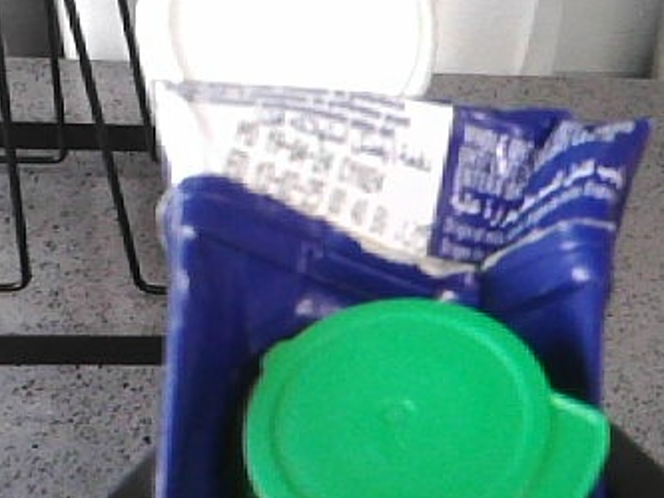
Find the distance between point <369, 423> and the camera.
That's 3.4 inches.
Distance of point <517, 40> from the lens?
19.1 inches or so.
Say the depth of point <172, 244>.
The camera is 3.6 inches from point <172, 244>.
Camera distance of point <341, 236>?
Around 3.8 inches.
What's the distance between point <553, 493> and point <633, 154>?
Roughly 1.4 inches in a straight line.
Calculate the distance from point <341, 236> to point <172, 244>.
My estimate is 0.7 inches.
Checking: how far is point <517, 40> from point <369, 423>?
Approximately 16.8 inches.
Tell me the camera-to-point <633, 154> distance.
Looks like 3.8 inches.
